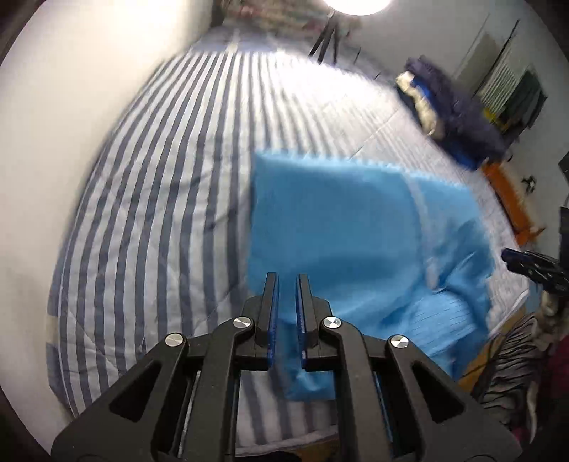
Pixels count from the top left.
| farther of the blue-and-white striped bedspread at pixel 159,199 and point 450,137 | Point 450,137 |
| the bright blue zip-front garment at pixel 341,231 camera range | 182 mm |
| distance from camera to point 398,161 | 342 mm |
| distance from point 333,121 to point 450,137 | 320 mm |
| distance camera to point 393,141 | 376 mm |
| d(the bright blue zip-front garment at pixel 341,231, the blue-and-white striped bedspread at pixel 159,199) | 186 mm |
| more distant: point 333,121 or point 313,323 | Point 333,121 |
